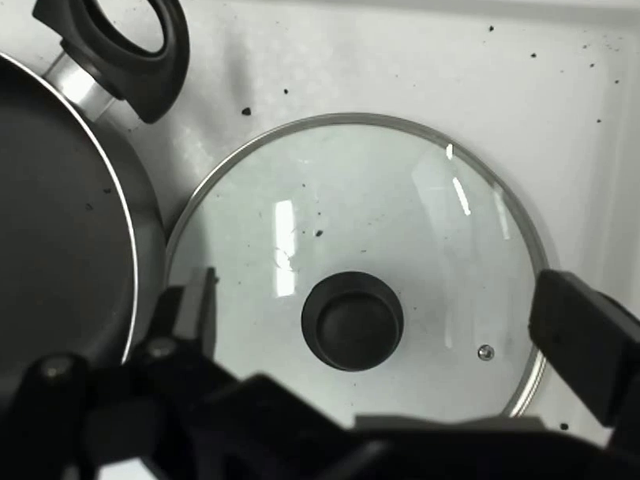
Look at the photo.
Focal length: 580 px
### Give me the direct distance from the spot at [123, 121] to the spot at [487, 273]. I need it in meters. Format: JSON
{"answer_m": 0.253}

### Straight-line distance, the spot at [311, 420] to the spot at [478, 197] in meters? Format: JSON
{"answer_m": 0.306}

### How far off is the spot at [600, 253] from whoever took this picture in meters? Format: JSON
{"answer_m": 0.374}

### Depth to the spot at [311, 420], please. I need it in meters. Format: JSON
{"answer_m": 0.091}

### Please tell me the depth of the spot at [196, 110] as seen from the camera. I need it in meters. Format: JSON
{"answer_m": 0.366}

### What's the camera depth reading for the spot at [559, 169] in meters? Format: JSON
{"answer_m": 0.373}

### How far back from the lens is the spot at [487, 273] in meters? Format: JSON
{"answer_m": 0.379}

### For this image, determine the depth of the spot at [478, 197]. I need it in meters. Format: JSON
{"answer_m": 0.375}

